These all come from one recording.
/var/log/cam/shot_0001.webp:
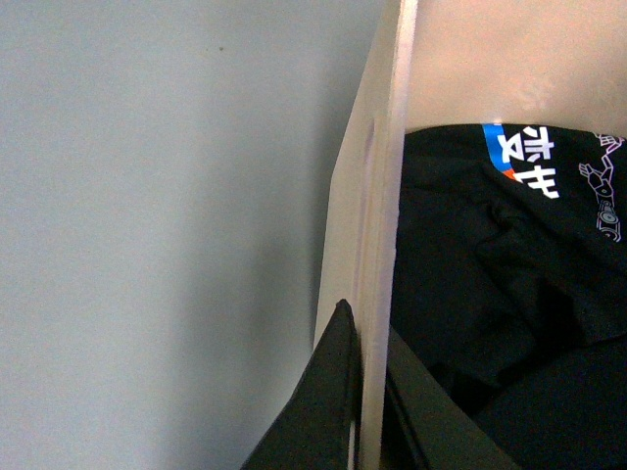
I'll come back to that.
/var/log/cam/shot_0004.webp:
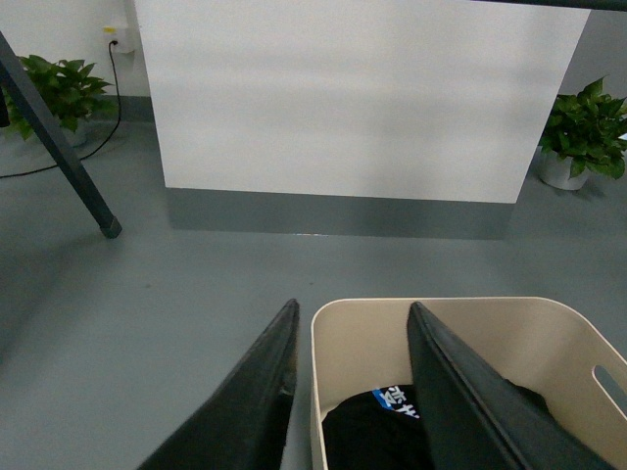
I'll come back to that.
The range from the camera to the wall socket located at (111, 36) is 56.4 inches.
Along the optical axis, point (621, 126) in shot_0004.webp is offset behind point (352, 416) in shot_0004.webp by 31.3 inches.
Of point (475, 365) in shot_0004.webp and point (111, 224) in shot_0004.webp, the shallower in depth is point (475, 365) in shot_0004.webp.
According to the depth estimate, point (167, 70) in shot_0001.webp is 13.7 inches from the camera.
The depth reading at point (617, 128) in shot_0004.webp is 53.5 inches.
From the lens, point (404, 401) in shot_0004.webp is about 23.0 inches away.
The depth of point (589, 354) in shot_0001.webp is 9.0 inches.
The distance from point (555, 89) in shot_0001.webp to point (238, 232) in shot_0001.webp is 9.6 inches.
